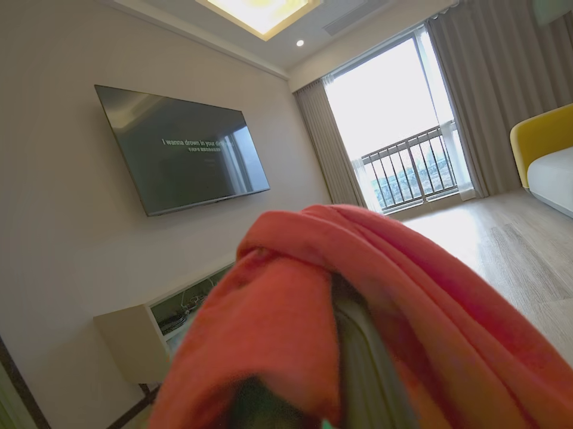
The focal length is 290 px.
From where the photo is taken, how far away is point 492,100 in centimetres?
273.8

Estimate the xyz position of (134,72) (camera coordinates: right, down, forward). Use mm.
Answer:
(-925, -870, 1914)

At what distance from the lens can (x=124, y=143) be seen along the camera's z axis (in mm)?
1629

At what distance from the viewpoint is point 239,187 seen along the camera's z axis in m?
2.248

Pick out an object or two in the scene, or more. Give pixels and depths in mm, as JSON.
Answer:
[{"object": "wall-mounted television", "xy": [179, 155], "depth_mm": 1895}]

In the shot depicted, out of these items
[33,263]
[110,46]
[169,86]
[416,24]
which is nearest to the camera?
[33,263]

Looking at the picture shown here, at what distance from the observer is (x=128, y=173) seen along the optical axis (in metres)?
1.695

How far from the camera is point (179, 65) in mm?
2251

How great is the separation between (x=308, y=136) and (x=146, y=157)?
2315mm

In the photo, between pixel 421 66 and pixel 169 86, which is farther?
pixel 421 66

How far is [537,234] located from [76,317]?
2343mm

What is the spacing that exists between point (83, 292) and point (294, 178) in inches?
84.00

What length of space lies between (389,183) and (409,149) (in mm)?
462

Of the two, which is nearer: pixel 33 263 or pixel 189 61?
pixel 33 263

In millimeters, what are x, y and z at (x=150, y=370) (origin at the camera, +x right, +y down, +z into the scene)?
(-544, 634, 1255)

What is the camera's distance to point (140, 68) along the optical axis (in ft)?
6.430

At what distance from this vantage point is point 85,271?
1420 millimetres

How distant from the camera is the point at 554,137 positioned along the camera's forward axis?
1972 millimetres
